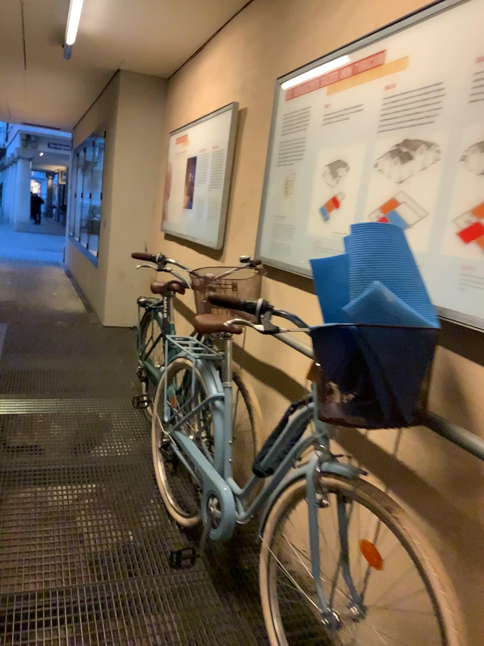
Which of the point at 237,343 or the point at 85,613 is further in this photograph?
the point at 237,343

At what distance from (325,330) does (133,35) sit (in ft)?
12.1

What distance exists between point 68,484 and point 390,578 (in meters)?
1.62

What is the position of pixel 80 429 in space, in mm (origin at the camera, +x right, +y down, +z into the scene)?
(-948, 668, 3164)

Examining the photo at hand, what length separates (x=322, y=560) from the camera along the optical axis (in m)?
1.60

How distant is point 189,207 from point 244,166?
116 centimetres

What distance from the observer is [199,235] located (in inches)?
153

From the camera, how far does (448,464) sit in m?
1.48

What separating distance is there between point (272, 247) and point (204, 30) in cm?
217

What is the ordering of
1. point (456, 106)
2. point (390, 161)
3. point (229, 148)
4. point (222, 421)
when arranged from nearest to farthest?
point (456, 106) < point (390, 161) < point (222, 421) < point (229, 148)

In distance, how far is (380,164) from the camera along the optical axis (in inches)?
70.5

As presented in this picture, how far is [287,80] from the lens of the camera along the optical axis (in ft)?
8.39

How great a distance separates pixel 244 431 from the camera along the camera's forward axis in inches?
96.5

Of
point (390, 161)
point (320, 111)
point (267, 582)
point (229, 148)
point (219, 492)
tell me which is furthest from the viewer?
point (229, 148)

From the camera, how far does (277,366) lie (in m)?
2.45

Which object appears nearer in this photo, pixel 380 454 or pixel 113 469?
pixel 380 454

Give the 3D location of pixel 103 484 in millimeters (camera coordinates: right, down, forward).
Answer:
(-680, 831, 2641)

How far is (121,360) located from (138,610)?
115 inches

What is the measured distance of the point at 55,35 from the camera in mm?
4316

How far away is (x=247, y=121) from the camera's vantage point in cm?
317

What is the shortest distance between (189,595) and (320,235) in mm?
1447

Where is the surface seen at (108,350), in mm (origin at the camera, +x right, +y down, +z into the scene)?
(-1218, 320, 4914)

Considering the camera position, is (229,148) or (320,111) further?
(229,148)
